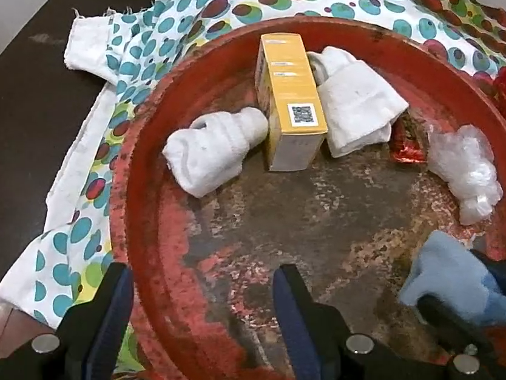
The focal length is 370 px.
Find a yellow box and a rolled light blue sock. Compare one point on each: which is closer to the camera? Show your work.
Yellow box: at (290, 105), depth ≈ 22.3 cm
Rolled light blue sock: at (450, 281), depth ≈ 16.0 cm
Compare the depths: 16.0 < 22.3
Closer: rolled light blue sock
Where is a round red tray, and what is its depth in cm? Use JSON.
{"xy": [147, 298], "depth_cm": 20.2}
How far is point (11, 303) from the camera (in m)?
0.36
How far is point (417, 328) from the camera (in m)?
0.20
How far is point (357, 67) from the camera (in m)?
0.24
